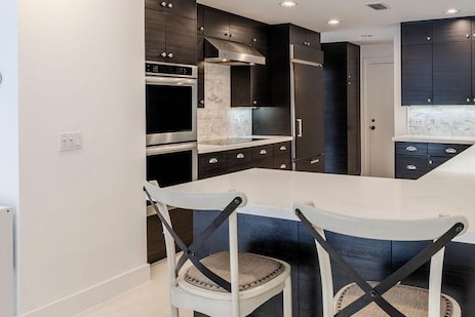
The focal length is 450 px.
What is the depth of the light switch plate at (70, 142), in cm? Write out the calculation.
Edge pixels: (59, 141), (82, 141)
Actual size ≈ 14.7 cm
Size in the image = 82 - 59 = 23 px
Distance = focal length * actual size / size in the image = 450 * 14.7 / 23 = 287.6 cm
